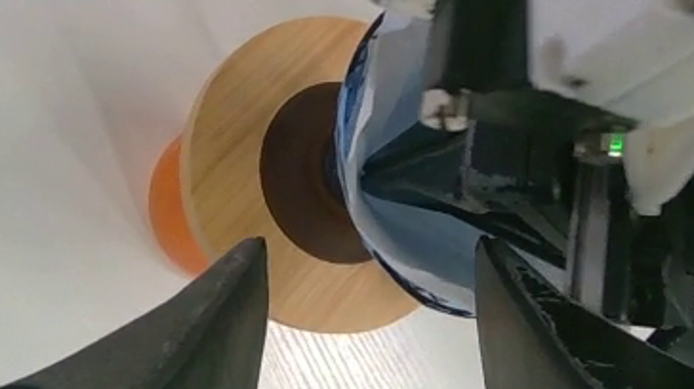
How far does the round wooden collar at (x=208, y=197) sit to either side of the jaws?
Approximately 2.2 inches to the left.

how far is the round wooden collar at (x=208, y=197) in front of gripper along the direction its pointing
About 2.9 inches, forward only.

